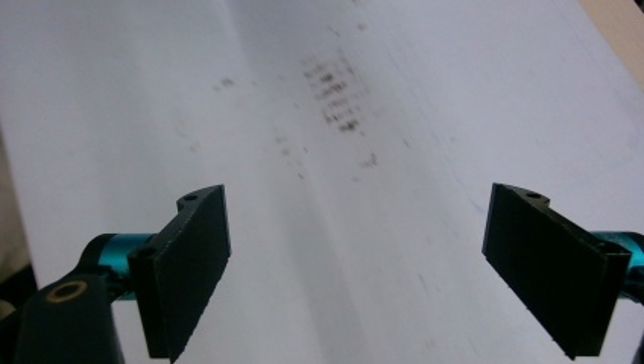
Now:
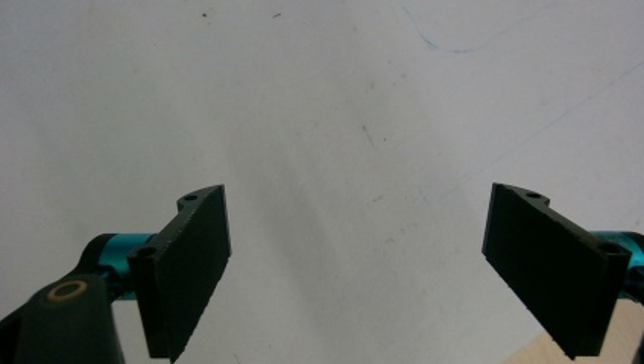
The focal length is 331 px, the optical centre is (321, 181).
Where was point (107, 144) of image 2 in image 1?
hidden
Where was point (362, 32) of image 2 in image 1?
[421, 196]
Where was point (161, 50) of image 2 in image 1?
[265, 200]
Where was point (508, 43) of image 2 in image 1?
hidden
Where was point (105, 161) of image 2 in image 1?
hidden
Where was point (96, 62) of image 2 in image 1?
hidden
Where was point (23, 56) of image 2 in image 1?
[168, 198]
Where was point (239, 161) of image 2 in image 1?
[312, 295]
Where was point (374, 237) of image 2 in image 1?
out of view
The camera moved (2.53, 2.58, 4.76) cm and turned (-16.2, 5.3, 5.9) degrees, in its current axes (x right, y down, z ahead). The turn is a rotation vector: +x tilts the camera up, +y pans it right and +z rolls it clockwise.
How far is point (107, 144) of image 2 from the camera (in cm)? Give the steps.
Same point in image 1: hidden, so can't triangulate
Depth by eye ≈ 18.2 cm
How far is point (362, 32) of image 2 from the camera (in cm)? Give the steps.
Same point in image 1: (421, 196)
Lens distortion: small
Corrected for the turn = (421, 196) rotated by (16.2, -5.3, -5.9) degrees = (387, 93)
Shift in y = 93 - 32 = 61 px
Pixels from centre = 93 - 181 = -88 px
Depth = (focal length × move down - pixels from centre × move ahead) / shift = (331 × 2.58 - (-88) × 4.76) / 61 = (853.98 - (-418.88)) / 61 = 1272.86 / 61 = 20.9 cm
